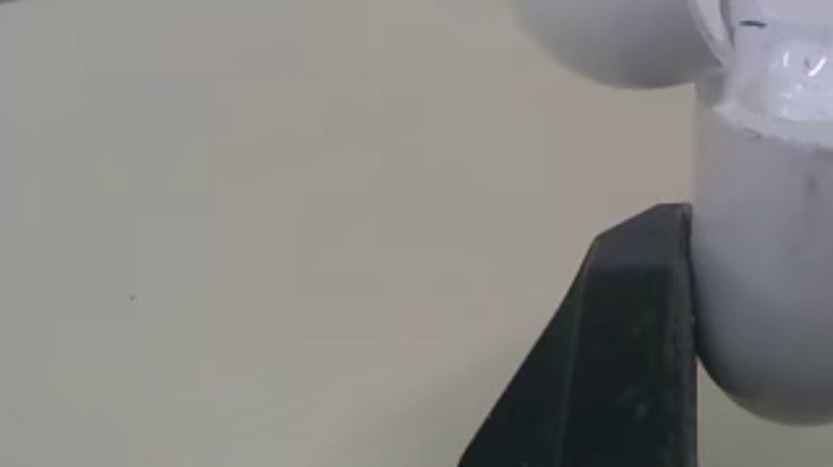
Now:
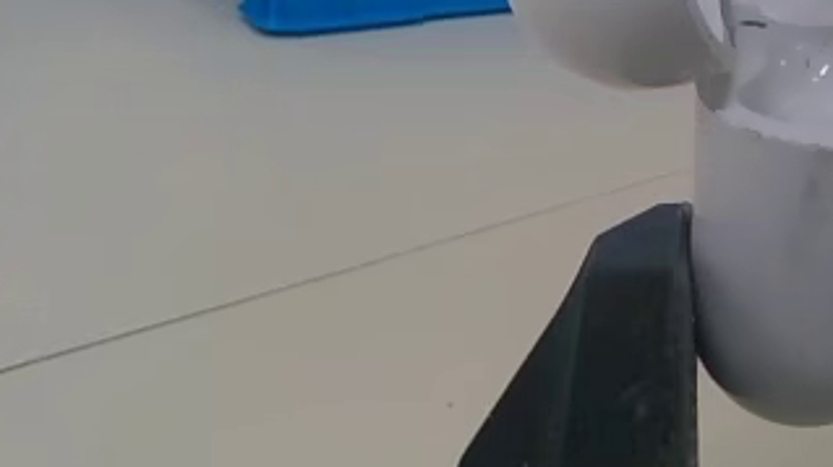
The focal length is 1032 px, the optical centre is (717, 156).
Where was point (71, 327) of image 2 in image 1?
out of view
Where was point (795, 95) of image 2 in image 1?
moved
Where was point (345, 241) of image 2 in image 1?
out of view
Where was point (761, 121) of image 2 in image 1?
moved
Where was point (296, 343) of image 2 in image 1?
out of view
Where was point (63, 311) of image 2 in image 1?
out of view
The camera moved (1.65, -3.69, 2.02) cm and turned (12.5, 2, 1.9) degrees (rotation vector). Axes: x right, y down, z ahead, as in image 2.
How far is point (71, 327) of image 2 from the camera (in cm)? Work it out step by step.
Same point in image 1: out of view, so can't triangulate
Estimated depth ≈ 26.6 cm
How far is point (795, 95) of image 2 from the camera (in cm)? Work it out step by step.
Same point in image 1: it moved, so can't triangulate
Estimated depth ≈ 7.6 cm
